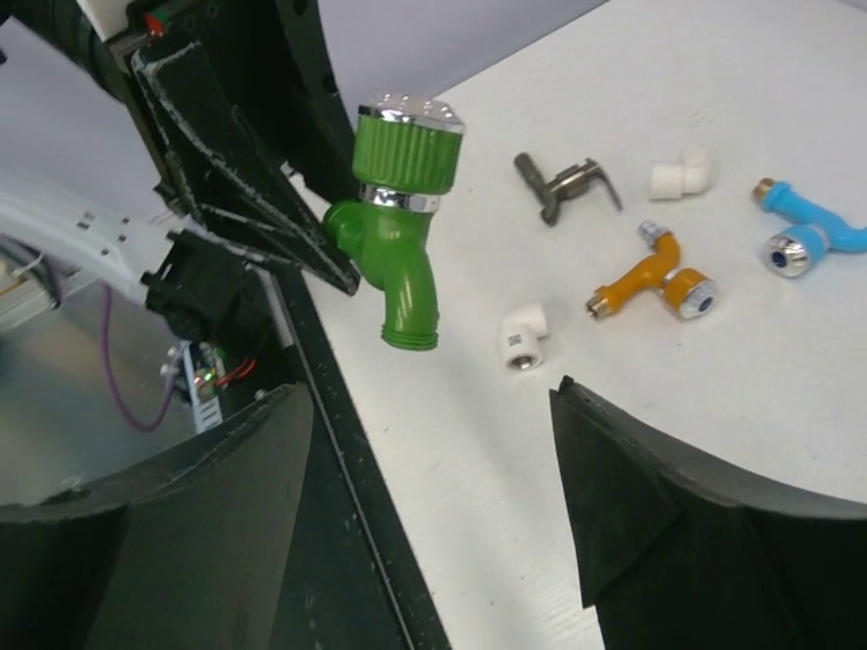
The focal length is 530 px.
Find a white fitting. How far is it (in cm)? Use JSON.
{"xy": [522, 325], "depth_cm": 46.8}
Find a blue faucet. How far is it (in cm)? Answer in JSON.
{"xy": [820, 230], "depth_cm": 43.2}
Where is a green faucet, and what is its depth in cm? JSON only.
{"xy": [411, 136], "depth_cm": 17.0}
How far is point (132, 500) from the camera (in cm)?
6.9
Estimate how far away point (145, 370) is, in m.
0.623
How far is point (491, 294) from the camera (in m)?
0.534
